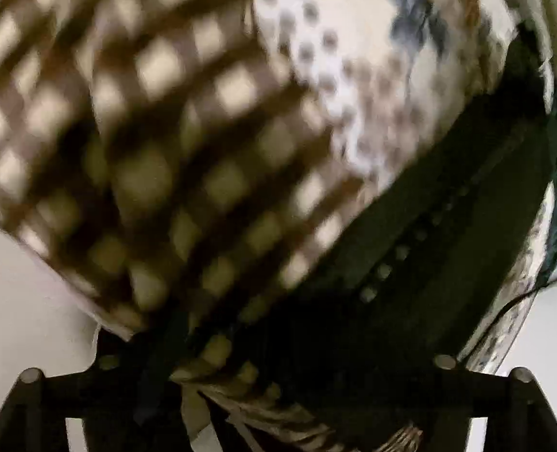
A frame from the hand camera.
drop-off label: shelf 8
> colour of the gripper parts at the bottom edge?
black
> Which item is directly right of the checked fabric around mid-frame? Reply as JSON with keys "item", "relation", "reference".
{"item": "dark fabric with a row of light spots", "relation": "right of", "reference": "checked fabric"}
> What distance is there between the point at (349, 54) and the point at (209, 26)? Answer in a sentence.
As the crow flies, the point at (349, 54) to the point at (209, 26) is 7.8 centimeters.
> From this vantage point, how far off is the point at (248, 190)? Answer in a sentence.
From the viewpoint of this photo, the point at (248, 190) is 12.6 centimeters away.
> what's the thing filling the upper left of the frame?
checkered cloth
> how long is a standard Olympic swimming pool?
50 metres
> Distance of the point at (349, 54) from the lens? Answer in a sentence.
The distance between the lens and the point at (349, 54) is 14.0 centimeters.
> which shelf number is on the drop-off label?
shelf 8
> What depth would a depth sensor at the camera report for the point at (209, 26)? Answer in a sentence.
In this image, the depth of the point at (209, 26) is roughly 10.1 centimeters.
